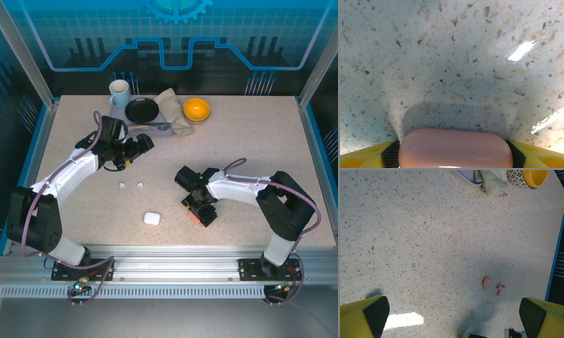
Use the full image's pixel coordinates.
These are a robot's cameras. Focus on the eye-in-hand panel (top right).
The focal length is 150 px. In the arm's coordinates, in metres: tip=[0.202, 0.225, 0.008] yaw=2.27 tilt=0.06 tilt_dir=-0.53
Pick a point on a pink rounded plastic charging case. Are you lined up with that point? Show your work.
Pink rounded plastic charging case: pixel (455, 155)
Going straight down, the gripper lands at: (451, 149)
Offset right in the picture ≈ 0.002 m
Offset up in the picture ≈ 0.015 m (as if seen from straight overhead; perspective puts the point's pixel below the landing spot)
Picture right, in the arm's axes = (cos(yaw), sin(yaw)) = (cos(2.27), sin(2.27)) = (-0.644, 0.765)
Picture up, in the arm's axes = (-sin(yaw), cos(yaw)) = (-0.765, -0.644)
Move = offset right * picture right + offset up * picture up = 0.002 * (-0.644, 0.765) + 0.015 * (-0.765, -0.644) = (-0.013, -0.008) m
Target = tip + move = (0.202, 0.225) + (-0.013, -0.008) = (0.189, 0.217) m
Distance to move = sqrt((-0.013)^2 + (-0.008)^2) = 0.015 m
Lined up (within 0.02 m)? 0.015 < 0.02, so yes
